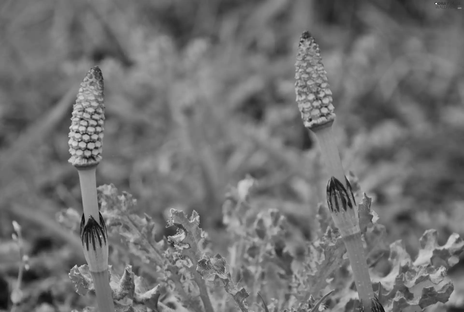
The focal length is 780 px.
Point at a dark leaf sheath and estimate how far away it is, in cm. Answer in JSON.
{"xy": [92, 231], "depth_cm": 23.4}
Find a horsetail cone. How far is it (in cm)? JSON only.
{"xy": [88, 122], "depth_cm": 22.4}
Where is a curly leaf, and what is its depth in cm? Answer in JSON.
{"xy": [81, 279], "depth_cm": 24.8}
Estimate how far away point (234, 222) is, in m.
0.318
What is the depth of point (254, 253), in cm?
30.2
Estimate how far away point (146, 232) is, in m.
0.277
